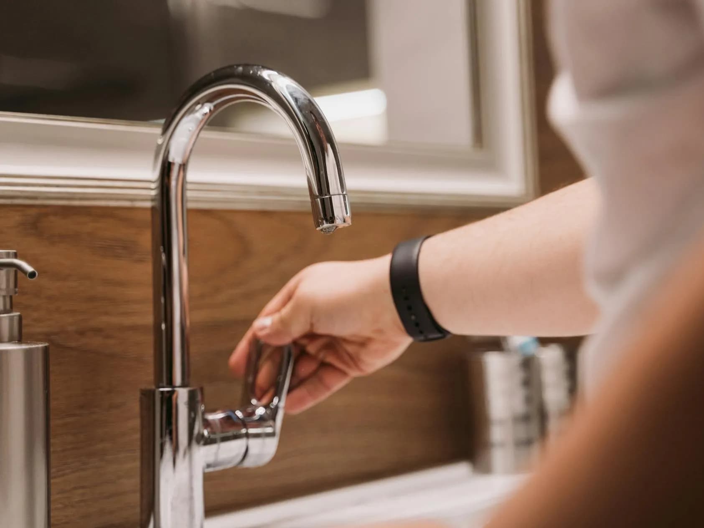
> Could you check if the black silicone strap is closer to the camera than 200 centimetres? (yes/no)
Yes.
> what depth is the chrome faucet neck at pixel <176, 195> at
I'd say 74.5 centimetres.
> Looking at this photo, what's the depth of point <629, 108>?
It's about 43.7 centimetres away.
